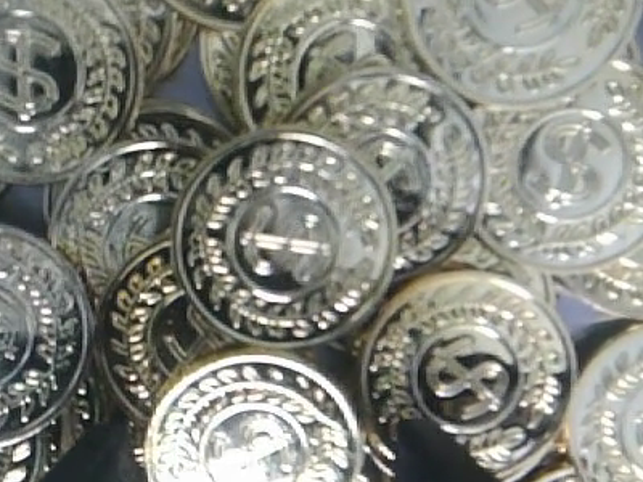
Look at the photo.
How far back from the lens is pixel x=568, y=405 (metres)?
0.131 metres
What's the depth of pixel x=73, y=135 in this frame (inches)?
4.7 inches
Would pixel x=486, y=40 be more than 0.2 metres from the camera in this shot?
no
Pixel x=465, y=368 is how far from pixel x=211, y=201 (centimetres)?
4.8 centimetres
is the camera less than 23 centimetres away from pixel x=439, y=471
yes
